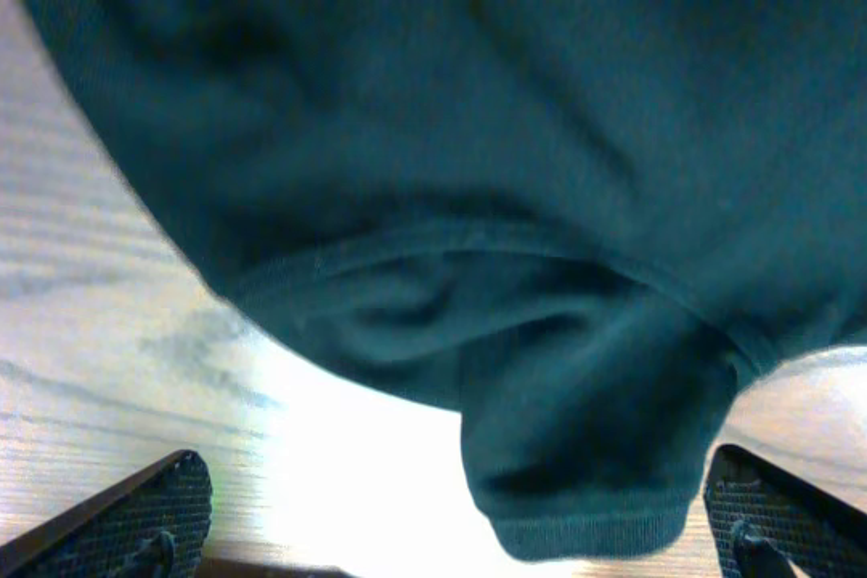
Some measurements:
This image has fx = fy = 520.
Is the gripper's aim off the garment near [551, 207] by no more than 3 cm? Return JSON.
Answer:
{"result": false}
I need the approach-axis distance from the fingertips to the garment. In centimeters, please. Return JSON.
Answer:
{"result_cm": 8.0}
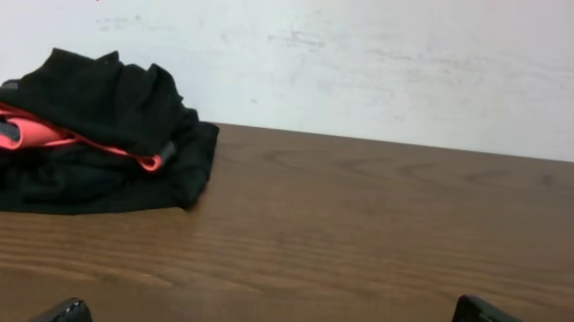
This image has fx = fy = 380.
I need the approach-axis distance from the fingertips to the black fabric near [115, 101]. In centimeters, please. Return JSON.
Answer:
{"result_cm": 29.8}
